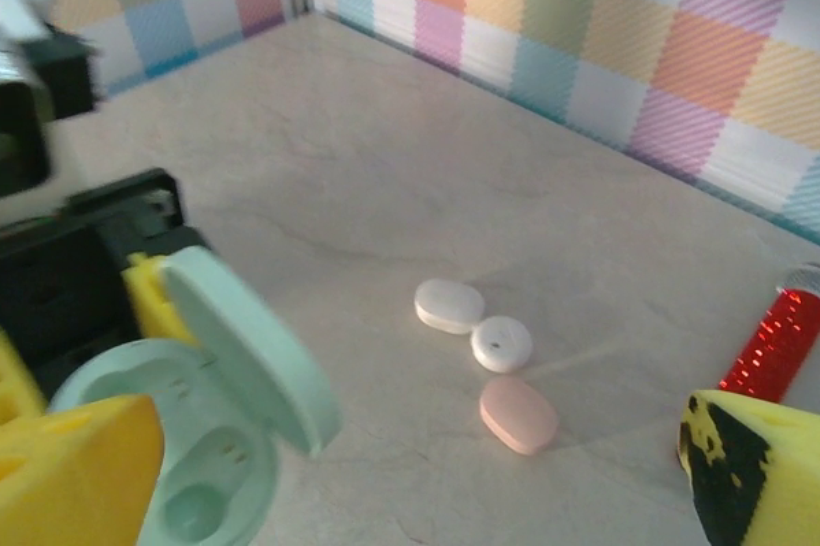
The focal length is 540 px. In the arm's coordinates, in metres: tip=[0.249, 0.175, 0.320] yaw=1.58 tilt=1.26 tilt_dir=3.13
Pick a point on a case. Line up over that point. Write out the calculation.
Case: pixel (185, 450)
Spot straight below the gripper: below the picture
Gap right in the picture ≈ -0.052 m
Gap up in the picture ≈ 0.008 m
Picture right, in the arm's axes = (cos(yaw), sin(yaw)) = (cos(1.58), sin(1.58)) = (-0.009, 1.000)
Picture up, in the arm's axes = (-sin(yaw), cos(yaw)) = (-1.000, -0.009)
Move = gap right × picture right + gap up × picture up = -0.052 × (-0.009, 1.000) + 0.008 × (-1.000, -0.009) = (-0.008, -0.052) m
New position = tip + move = (0.249, 0.175) + (-0.008, -0.052) = (0.241, 0.123) m
Distance to move = √((-0.008)² + (-0.052)²) = 0.053 m
Already lined up (within 0.02 m)? 0.053 ≥ 0.02, so no
